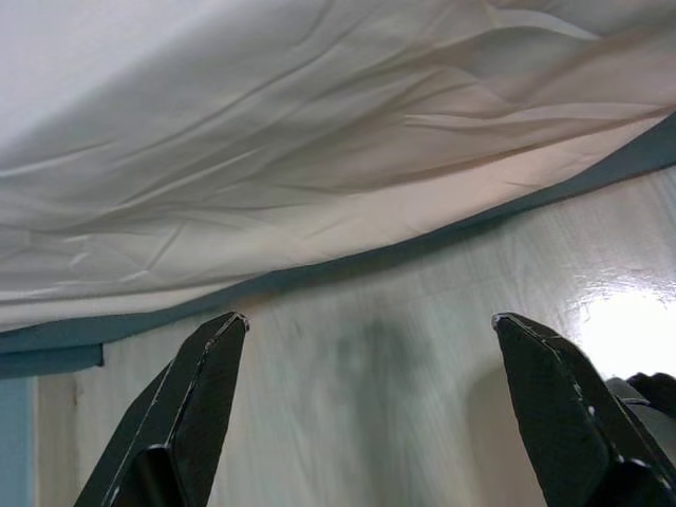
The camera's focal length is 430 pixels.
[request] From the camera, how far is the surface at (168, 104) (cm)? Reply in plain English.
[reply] The camera is separated from the surface at (168, 104) by 17.6 cm.
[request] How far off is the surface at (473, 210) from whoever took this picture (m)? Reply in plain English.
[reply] Measured from the camera, the surface at (473, 210) is 0.259 m away.
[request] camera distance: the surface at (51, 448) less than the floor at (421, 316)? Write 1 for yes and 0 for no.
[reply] 0
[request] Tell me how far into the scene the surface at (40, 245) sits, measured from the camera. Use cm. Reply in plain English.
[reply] The camera sees the surface at (40, 245) at a depth of 26.0 cm.
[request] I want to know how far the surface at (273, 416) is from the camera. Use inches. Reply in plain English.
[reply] The camera sees the surface at (273, 416) at a depth of 21.7 in.
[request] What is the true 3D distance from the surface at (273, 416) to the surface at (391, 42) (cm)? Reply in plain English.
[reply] The distance of the surface at (273, 416) from the surface at (391, 42) is about 49.9 cm.
